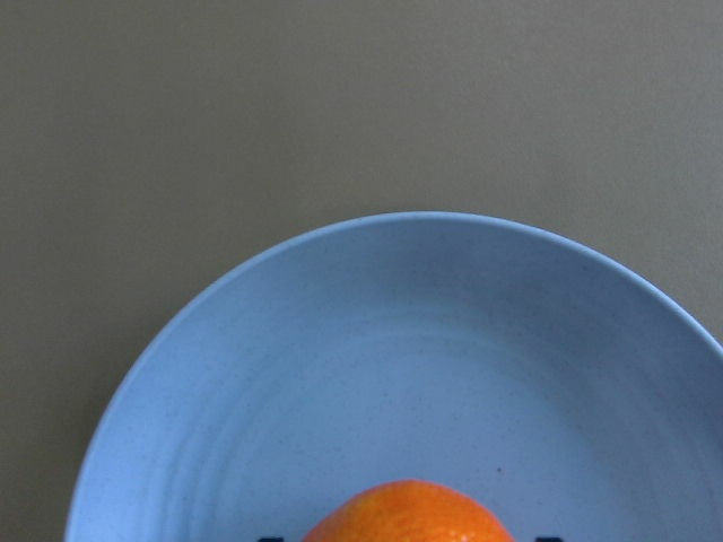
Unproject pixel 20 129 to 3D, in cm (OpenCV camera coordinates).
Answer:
(-14.6, -6.0, 22.2)

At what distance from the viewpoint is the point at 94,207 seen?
0.21m

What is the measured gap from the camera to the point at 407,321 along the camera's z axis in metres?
0.19

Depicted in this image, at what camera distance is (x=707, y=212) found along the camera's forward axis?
195 millimetres

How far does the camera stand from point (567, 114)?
0.20 metres

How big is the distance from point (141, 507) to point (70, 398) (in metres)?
0.06

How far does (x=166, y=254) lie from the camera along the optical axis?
21.0cm

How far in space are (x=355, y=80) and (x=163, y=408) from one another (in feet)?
0.47

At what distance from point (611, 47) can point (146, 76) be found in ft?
0.63

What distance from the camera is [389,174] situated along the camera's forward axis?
0.677 feet

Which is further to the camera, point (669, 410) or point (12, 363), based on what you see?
point (12, 363)

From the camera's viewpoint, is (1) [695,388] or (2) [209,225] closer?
(1) [695,388]

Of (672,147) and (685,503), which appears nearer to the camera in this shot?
(685,503)

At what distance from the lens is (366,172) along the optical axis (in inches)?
8.16

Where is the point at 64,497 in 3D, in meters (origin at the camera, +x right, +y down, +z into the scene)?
(-0.115, 0.089, 0.201)

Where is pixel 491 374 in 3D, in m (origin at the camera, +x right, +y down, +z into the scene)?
(0.048, 0.038, 0.191)

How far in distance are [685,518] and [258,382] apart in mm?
153

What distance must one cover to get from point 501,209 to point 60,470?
19.9cm

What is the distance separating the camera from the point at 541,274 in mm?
181

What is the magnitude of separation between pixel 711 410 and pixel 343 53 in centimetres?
18.8

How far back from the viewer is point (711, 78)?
201 mm
